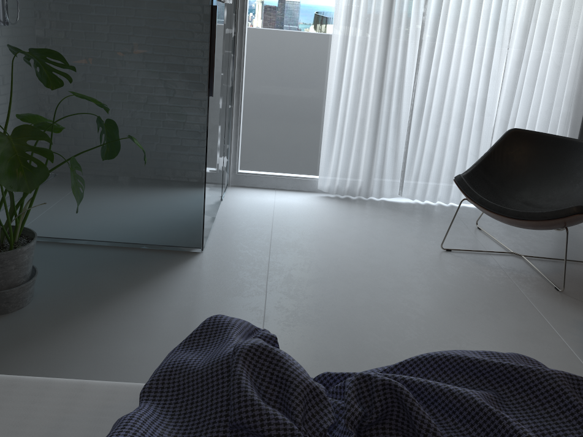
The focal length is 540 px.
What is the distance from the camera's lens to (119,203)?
9.29 ft

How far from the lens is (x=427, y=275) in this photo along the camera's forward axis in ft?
9.43

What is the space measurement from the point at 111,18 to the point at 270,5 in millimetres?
1445

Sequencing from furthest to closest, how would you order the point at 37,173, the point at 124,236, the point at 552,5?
1. the point at 552,5
2. the point at 124,236
3. the point at 37,173

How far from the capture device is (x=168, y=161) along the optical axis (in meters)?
2.75

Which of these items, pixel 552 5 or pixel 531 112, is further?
pixel 531 112

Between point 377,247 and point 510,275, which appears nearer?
point 510,275

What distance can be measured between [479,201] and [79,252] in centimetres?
211

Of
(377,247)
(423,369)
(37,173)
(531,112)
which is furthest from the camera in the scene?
(531,112)

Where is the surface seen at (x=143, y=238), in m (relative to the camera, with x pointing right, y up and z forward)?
(-0.79, -0.10, 2.90)

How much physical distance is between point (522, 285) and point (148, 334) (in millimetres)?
1887

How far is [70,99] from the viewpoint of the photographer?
2642 mm

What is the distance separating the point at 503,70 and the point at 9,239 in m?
3.19

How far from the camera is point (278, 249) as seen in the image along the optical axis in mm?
3041

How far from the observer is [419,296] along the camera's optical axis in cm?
265

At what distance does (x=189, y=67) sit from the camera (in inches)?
102

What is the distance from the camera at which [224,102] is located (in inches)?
131

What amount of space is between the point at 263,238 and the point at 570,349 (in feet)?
5.37

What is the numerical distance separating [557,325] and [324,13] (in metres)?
2.44

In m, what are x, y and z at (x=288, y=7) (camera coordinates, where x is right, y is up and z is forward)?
(-0.02, 1.46, 3.65)

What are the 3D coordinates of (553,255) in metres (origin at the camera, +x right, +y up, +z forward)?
(1.58, -0.22, 3.27)

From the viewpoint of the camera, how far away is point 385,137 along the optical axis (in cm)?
383
